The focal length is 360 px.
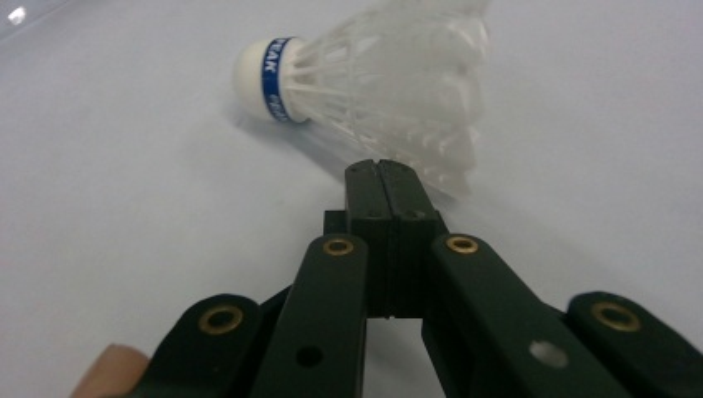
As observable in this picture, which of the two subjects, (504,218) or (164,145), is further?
(164,145)

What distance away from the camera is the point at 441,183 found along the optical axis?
5.58 inches

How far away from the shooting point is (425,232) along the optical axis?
86mm

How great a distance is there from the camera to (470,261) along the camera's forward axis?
74 millimetres

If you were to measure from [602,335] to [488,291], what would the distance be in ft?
0.060

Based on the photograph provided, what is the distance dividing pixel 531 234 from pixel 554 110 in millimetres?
70

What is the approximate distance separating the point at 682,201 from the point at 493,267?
0.147 m

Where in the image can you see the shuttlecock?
(373, 75)

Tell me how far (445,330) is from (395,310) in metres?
0.015

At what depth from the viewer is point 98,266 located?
0.160 m

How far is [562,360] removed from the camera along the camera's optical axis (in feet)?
0.166

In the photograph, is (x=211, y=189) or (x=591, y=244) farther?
(x=211, y=189)

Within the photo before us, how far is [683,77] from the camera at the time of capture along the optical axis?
0.589ft

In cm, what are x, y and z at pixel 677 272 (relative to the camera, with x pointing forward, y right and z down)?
(14.7, 13.4, 3.0)

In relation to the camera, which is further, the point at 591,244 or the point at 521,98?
the point at 521,98

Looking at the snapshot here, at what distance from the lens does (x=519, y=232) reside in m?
0.158

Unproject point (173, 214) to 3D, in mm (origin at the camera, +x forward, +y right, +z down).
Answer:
(169, -84, 8)

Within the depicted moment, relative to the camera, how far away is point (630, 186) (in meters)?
0.163
